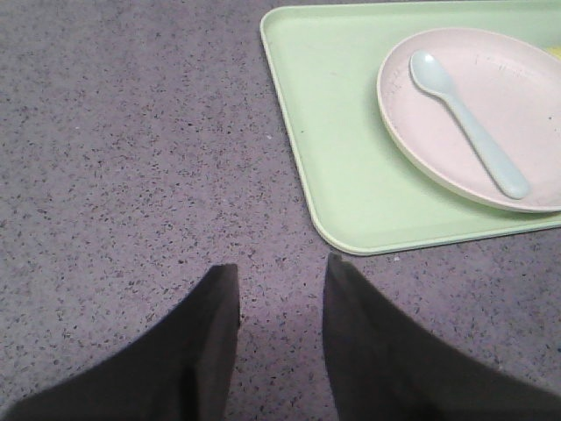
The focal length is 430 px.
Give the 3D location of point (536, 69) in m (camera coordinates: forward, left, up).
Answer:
(0.400, -0.236, 0.112)

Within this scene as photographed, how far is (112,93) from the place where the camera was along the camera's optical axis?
0.354m

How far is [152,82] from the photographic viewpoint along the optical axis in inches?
14.43

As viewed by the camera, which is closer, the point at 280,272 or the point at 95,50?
the point at 280,272

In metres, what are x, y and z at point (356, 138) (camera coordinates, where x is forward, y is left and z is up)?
(0.352, -0.061, 0.043)

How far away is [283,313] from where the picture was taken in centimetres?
26.6

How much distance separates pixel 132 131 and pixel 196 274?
5.17 inches

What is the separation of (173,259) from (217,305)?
7.72 inches

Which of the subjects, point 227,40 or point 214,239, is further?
point 227,40

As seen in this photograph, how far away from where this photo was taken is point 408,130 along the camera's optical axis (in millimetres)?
357

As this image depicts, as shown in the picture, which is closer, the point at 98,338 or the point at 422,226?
the point at 98,338

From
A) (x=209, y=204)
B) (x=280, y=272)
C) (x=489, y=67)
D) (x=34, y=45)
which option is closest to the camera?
(x=280, y=272)

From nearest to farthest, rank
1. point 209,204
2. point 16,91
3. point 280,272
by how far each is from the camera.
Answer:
point 280,272 < point 209,204 < point 16,91

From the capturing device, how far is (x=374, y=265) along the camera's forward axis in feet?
0.953

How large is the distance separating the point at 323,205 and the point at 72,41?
268mm

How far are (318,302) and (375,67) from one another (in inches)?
9.31

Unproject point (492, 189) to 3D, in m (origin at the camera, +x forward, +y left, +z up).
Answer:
(0.329, -0.160, 0.002)

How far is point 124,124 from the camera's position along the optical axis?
0.337m

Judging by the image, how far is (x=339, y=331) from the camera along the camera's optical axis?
0.099 meters

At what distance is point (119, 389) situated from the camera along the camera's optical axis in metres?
0.061

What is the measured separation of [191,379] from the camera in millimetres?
70

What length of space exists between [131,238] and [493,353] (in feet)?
0.784

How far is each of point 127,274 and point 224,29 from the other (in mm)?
257
